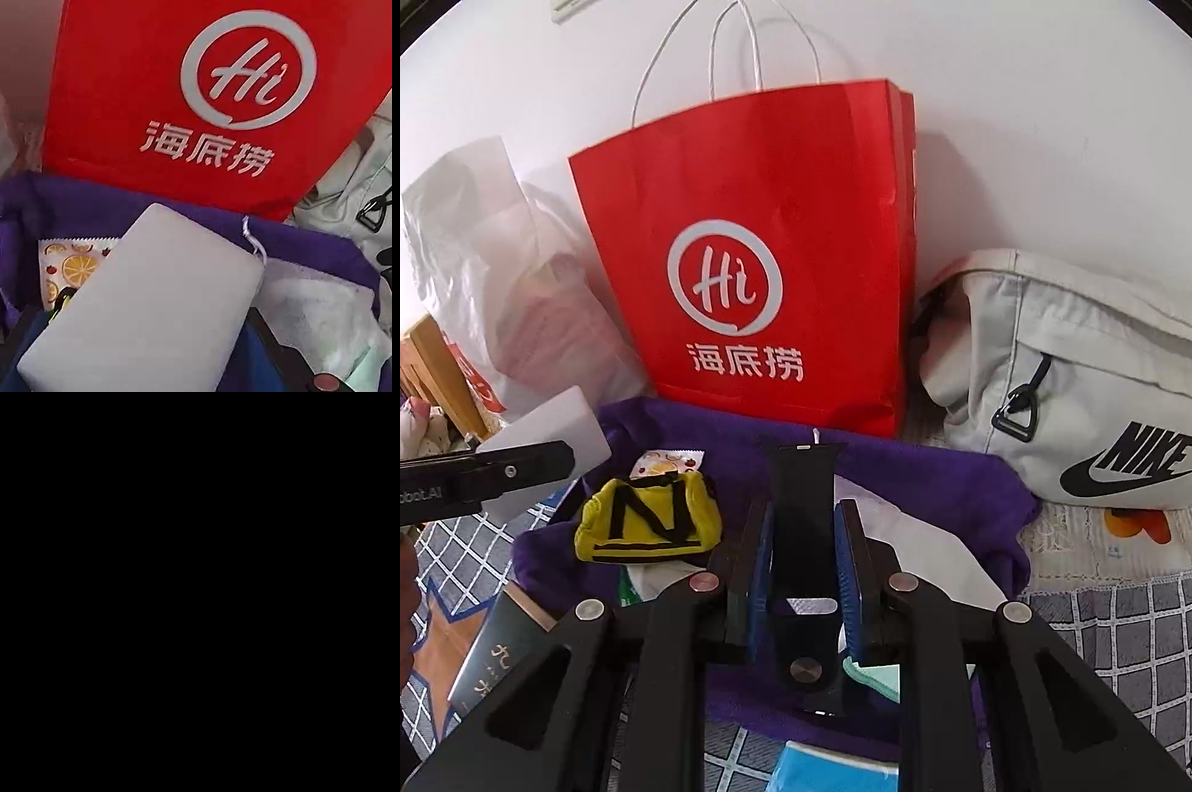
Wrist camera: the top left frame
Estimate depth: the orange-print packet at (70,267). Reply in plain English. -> Looks like 23.0 cm.
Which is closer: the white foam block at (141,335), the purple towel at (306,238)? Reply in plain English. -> That would be the white foam block.
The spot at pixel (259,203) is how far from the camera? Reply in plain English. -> It's about 29.8 cm away.
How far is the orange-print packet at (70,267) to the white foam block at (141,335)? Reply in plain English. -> Approximately 15.7 cm.
